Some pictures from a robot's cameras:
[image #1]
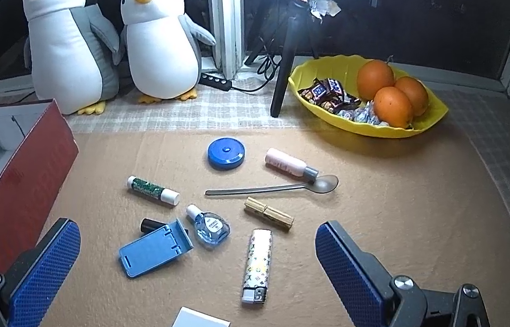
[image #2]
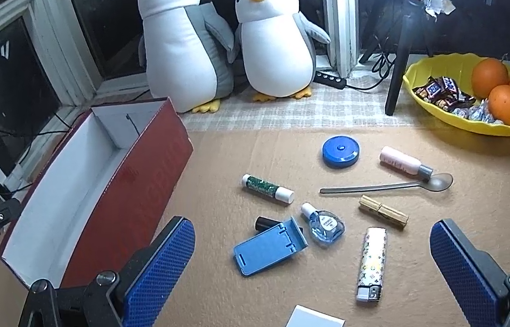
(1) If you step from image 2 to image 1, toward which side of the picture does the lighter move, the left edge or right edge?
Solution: left edge
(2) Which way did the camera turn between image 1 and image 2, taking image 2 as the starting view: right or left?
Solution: right
